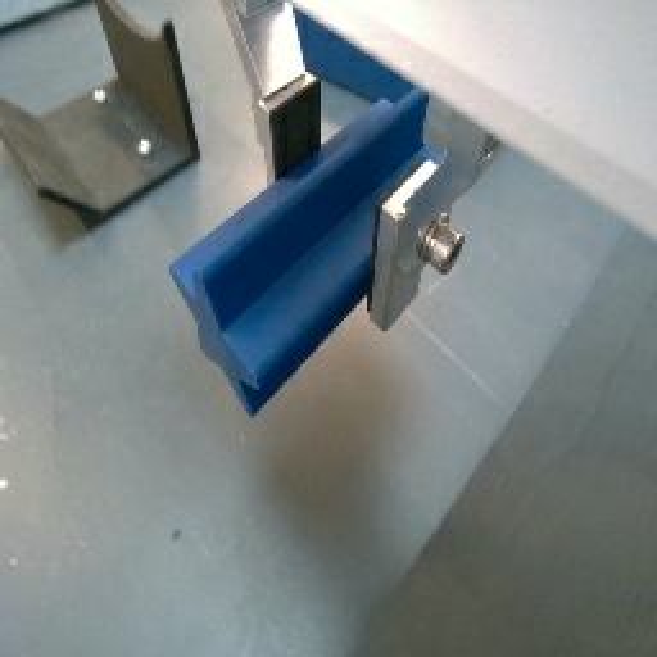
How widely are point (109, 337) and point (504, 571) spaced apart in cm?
21.4

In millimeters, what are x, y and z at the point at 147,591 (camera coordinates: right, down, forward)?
(-73, 83, 167)

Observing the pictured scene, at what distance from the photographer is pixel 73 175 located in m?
0.277

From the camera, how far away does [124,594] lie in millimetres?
167

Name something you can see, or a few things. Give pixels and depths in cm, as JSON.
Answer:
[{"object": "fixture", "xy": [114, 116], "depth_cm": 31.8}]

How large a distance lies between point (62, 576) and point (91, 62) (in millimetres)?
352

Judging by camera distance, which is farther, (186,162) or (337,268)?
(186,162)

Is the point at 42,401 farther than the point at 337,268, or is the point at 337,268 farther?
the point at 42,401

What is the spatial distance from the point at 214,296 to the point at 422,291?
165 mm

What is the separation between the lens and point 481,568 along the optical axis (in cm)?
14.3

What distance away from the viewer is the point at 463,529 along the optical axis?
0.161 metres

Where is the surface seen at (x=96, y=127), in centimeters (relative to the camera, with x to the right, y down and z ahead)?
(-17.7, -11.9, 31.3)

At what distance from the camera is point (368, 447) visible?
196 millimetres

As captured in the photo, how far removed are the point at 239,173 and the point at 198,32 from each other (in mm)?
184

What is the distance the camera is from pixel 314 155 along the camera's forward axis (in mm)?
128

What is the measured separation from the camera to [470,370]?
0.215 m

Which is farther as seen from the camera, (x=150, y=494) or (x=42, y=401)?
(x=42, y=401)

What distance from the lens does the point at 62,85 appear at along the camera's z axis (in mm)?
355
